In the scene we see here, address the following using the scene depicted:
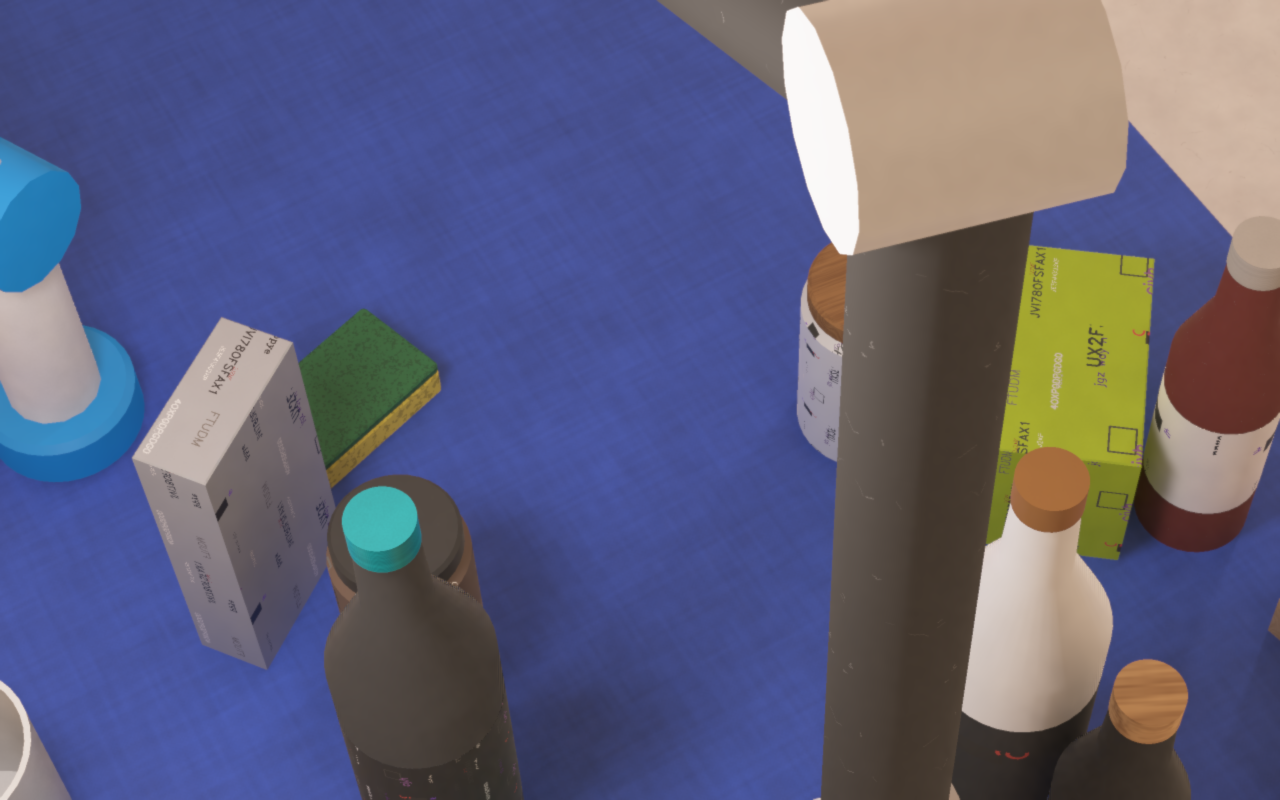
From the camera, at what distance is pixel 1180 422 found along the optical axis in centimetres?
124.7

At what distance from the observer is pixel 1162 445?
127.7 cm

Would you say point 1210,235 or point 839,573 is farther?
point 1210,235

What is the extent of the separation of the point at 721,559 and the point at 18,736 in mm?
369

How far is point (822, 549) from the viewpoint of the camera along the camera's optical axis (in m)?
1.34

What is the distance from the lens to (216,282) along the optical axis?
144.9cm

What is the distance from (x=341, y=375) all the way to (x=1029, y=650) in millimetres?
465

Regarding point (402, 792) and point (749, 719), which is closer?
point (402, 792)

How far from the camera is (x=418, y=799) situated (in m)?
1.14

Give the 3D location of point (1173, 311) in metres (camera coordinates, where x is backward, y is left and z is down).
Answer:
(-1.417, -0.298, -0.049)

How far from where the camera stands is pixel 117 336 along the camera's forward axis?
1.43 metres

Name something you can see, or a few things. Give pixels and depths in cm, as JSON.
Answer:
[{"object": "bottle", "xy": [416, 669], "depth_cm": 106.6}, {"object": "sponge", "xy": [363, 389], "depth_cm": 137.5}]

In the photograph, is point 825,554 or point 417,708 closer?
point 417,708

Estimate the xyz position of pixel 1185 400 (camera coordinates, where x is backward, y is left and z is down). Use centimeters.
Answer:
(-123.2, -26.5, 0.0)

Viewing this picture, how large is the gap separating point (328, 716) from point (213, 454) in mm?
192

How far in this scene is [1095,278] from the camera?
1316mm

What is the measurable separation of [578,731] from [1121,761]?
0.33 m

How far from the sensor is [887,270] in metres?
0.72
